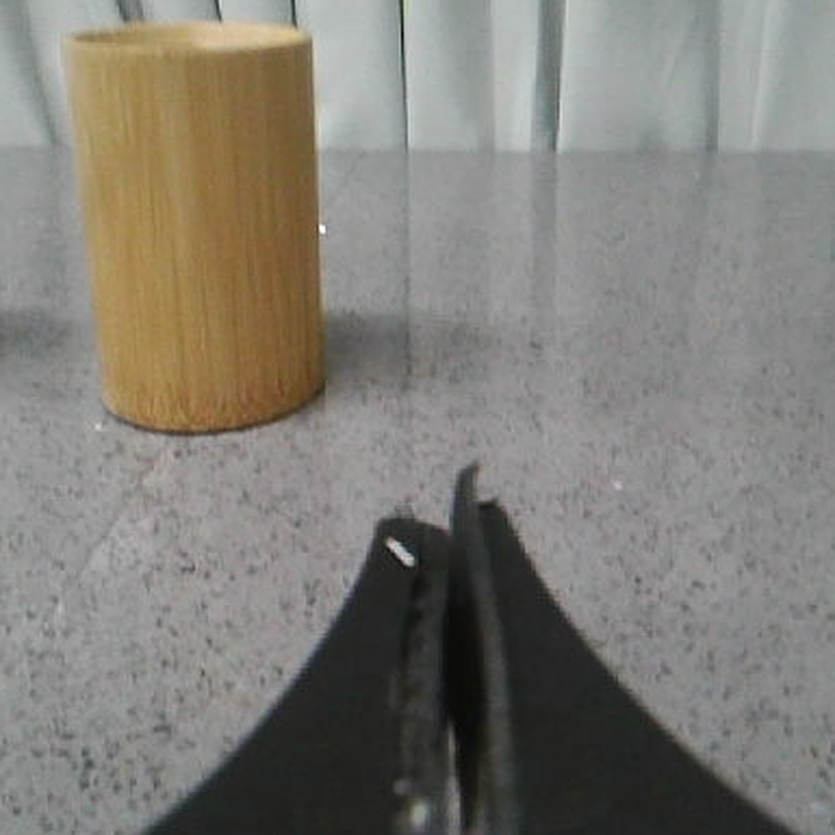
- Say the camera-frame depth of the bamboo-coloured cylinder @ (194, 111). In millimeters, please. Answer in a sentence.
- Relative to the camera, the bamboo-coloured cylinder @ (194, 111) sits at a depth of 325 millimeters.
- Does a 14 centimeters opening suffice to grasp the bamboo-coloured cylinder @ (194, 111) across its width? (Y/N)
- Y
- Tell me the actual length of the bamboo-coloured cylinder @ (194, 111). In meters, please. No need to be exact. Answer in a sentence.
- Physically, the bamboo-coloured cylinder @ (194, 111) is about 0.15 meters in length.
